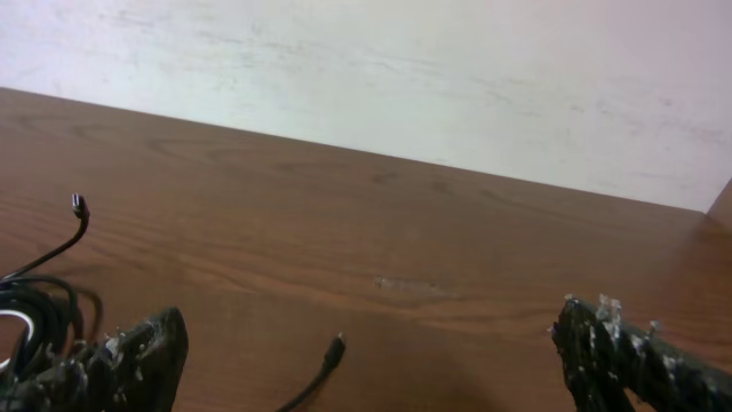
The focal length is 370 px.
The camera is 24.8 centimetres above the tabletop.
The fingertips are 17.0 centimetres off the tabletop.
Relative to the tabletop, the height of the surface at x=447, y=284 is 0.0 centimetres.
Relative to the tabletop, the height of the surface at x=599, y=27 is 23.8 centimetres.
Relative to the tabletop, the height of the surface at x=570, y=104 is 13.2 centimetres.
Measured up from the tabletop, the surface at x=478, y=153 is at 3.1 centimetres.
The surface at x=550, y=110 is 11.8 centimetres above the tabletop.
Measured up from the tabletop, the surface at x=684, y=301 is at 0.0 centimetres.
